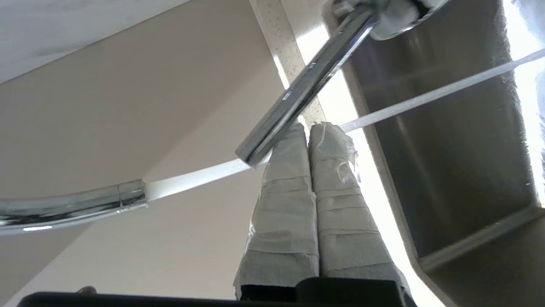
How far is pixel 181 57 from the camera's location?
49.3cm

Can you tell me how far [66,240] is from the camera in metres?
0.542

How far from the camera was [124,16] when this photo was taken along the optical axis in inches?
16.54

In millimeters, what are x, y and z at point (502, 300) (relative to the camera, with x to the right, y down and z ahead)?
(283, 181, 359)

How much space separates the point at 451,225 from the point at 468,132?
139 millimetres

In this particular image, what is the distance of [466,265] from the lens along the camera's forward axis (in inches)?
16.23

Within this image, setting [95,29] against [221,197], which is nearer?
[95,29]

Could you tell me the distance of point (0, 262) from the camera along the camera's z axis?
53.9 centimetres

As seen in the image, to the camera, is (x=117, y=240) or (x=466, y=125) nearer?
(x=466, y=125)

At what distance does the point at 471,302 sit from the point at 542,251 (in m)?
0.117

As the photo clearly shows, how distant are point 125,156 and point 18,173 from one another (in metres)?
0.177

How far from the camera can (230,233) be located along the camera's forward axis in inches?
22.52

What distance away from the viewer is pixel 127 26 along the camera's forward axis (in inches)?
18.35

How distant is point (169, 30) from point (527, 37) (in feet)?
1.597

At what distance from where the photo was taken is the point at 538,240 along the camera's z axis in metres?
0.393

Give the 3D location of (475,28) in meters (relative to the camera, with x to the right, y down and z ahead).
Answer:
(0.257, -0.158, 0.368)

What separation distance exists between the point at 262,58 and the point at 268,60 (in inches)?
0.42

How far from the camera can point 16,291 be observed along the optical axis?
0.551 metres

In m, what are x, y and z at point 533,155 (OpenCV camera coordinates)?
(0.355, 0.003, 0.395)

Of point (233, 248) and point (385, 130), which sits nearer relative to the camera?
point (385, 130)

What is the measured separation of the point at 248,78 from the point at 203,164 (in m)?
0.172
